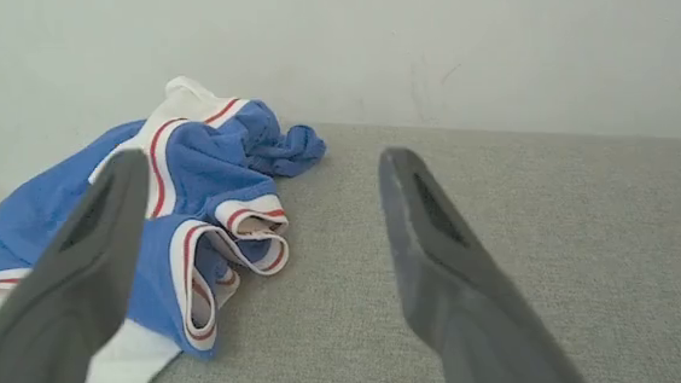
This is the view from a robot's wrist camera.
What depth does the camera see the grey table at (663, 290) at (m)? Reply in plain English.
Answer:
The grey table at (663, 290) sits 0.339 meters from the camera.
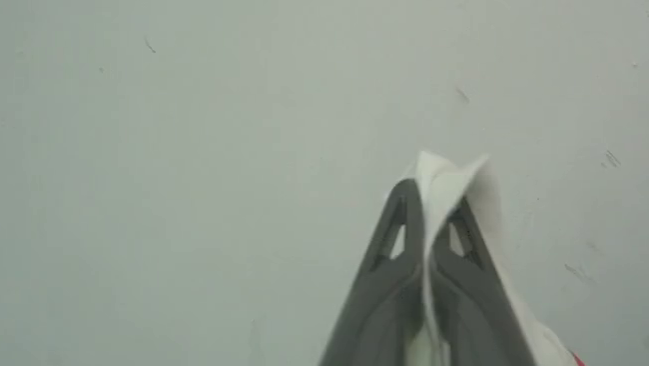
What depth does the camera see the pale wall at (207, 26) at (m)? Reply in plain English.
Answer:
The pale wall at (207, 26) sits 0.323 meters from the camera.
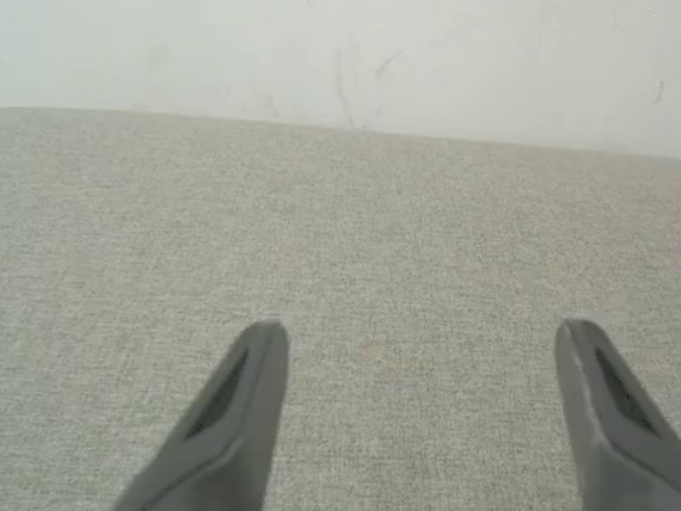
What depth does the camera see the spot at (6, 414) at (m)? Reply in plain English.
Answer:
The spot at (6, 414) sits 0.234 meters from the camera.
